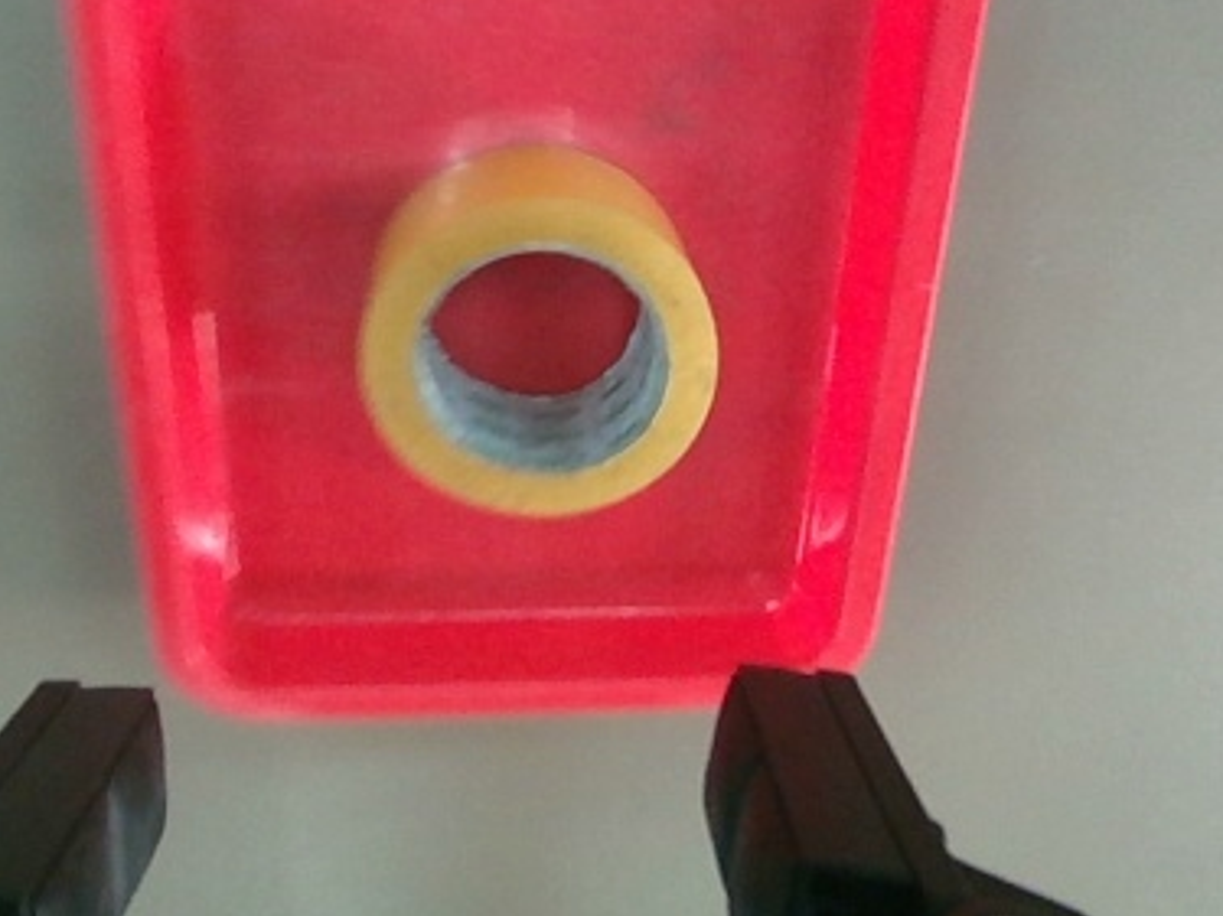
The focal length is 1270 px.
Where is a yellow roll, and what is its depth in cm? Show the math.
Position in the image: (536, 458)
Edge pixels: (447, 172), (612, 501)
Apparent span = √((612 − 447)² + (501 − 172)²) = 368 px
Real span ≈ 12.0 cm
Distance = focal length × real span / apparent span = 1270 × 12.0 / 368 = 41.4 cm
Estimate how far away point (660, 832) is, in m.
0.544
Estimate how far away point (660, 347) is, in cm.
40.1
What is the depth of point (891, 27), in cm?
39.5
